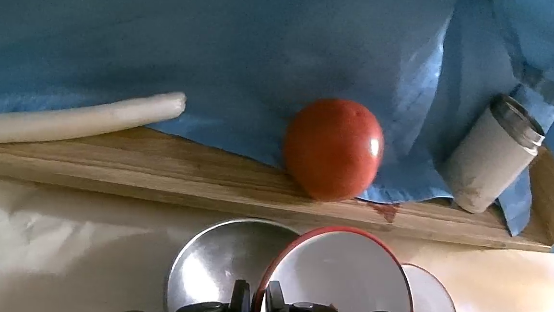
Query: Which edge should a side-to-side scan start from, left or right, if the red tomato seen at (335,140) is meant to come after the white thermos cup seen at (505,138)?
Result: Right
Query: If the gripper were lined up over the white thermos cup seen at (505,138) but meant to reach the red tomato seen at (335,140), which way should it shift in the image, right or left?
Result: Left
